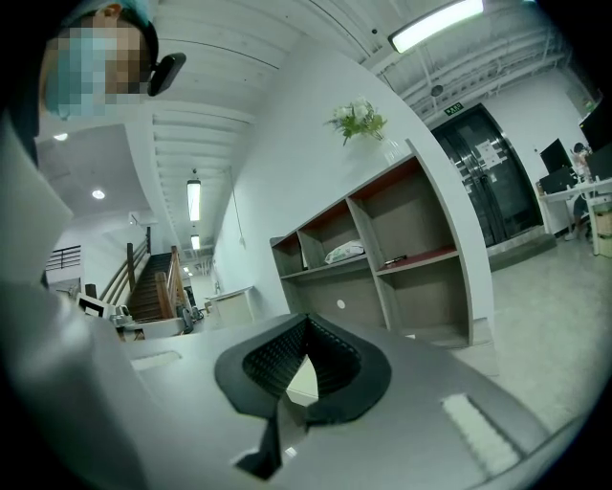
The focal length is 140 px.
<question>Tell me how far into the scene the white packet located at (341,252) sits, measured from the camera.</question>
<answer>Approx. 54.5 cm</answer>
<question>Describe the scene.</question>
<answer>A fisheye view shows a bright indoor space with white walls, a shelving unit topped with a plant, and a staircase to the left. A person in a face mask is at the upper left, and dark double doors and desks are on the right. A black gripper-like part sits over a grey surface in the foreground.</answer>
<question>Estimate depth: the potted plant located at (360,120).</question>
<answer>Approx. 37.0 cm</answer>
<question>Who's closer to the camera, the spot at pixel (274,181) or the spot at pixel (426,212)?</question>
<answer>The spot at pixel (426,212)</answer>
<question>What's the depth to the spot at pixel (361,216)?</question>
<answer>Approx. 48.8 cm</answer>
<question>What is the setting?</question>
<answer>It is an indoor office-like space with white walls and ceiling lights.</answer>
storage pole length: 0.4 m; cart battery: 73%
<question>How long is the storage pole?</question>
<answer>The storage pole is 0.4 m long.</answer>
